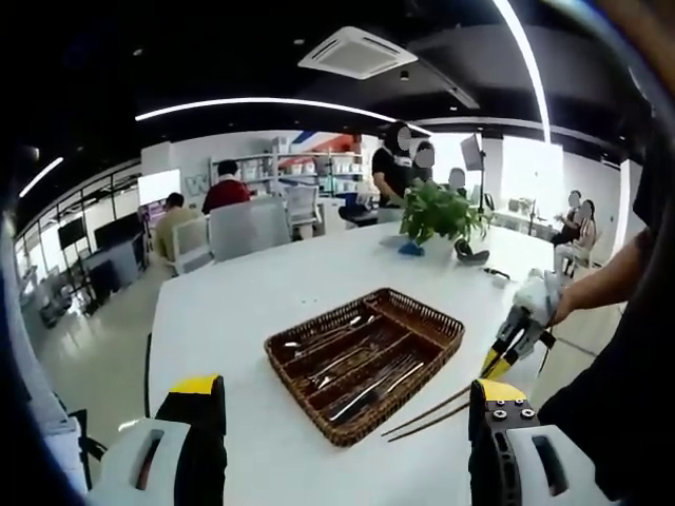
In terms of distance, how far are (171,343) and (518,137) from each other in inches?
224.80

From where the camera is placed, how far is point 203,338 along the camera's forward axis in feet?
1.468

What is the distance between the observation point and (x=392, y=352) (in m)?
0.407

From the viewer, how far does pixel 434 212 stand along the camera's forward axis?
79.1 cm

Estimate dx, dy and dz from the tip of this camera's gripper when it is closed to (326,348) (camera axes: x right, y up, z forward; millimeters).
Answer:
(-43, -101, 292)

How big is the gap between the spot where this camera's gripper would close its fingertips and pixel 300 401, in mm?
247

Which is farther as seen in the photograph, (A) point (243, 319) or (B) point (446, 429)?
(A) point (243, 319)

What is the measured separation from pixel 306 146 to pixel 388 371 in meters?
5.071

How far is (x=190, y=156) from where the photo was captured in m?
3.021

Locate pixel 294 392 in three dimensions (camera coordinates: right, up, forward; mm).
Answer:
(-89, -196, 313)

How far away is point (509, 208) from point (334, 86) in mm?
3664

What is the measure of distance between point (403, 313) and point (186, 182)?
454.5 centimetres

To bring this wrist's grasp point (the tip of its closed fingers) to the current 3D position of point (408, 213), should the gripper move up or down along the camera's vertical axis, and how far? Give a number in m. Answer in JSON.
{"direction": "up", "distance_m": 0.292}

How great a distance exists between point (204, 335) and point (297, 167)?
453.9 centimetres

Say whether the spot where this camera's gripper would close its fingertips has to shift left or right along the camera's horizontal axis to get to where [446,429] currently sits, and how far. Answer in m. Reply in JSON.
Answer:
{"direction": "right", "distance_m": 0.155}

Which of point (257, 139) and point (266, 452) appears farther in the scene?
point (257, 139)

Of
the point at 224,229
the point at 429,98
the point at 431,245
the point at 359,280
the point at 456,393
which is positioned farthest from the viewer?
the point at 429,98

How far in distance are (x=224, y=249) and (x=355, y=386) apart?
1063 millimetres

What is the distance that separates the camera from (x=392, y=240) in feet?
3.798

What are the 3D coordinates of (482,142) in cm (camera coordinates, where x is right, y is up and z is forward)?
(306.2, 295.8, 382.0)

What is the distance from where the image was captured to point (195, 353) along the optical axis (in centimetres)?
39.6

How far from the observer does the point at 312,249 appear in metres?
1.047

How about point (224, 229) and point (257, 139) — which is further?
point (257, 139)

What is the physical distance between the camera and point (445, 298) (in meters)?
0.623

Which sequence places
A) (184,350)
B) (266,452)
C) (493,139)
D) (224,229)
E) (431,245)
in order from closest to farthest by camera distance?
1. (266,452)
2. (184,350)
3. (431,245)
4. (224,229)
5. (493,139)

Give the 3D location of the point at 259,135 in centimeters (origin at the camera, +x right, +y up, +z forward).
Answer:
(-186.3, 281.5, 371.6)

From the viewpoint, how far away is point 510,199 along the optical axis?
9.958ft
